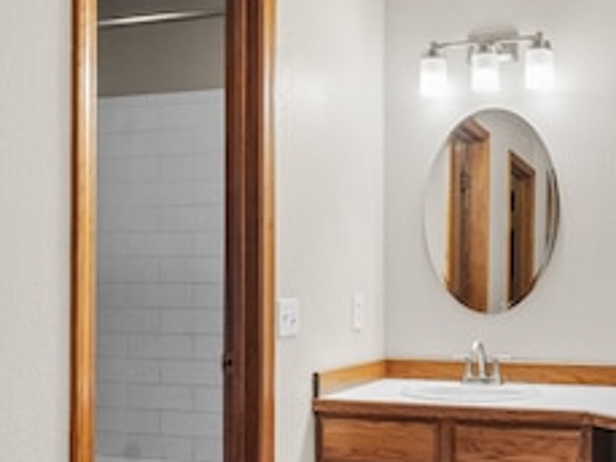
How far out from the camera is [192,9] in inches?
143

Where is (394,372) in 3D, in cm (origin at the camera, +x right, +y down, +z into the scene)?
(36, 58, 322)

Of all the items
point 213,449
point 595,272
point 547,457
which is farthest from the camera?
point 213,449

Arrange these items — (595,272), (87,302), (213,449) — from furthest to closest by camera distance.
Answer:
(213,449) > (595,272) > (87,302)

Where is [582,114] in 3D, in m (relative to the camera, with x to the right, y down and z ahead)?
(1.06, -0.46, 2.92)

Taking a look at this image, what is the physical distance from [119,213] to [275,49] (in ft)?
4.91

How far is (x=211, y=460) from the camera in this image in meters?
3.46

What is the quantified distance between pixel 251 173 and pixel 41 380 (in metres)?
0.93

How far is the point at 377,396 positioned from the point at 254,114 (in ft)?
3.36

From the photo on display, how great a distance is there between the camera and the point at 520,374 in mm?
2939

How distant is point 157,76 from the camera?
3.75m

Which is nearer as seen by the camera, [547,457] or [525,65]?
[547,457]

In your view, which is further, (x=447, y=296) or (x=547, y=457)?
(x=447, y=296)

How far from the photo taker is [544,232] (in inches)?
116

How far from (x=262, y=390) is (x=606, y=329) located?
1311 millimetres

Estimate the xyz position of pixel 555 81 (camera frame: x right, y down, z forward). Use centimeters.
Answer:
(96, -59, 299)

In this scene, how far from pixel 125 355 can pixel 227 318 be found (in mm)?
1354

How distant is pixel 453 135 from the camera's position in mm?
3188

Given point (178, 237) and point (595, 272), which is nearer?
point (595, 272)

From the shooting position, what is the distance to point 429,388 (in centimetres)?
288

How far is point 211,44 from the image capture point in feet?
11.9

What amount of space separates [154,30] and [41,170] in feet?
6.95

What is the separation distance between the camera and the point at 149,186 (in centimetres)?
374
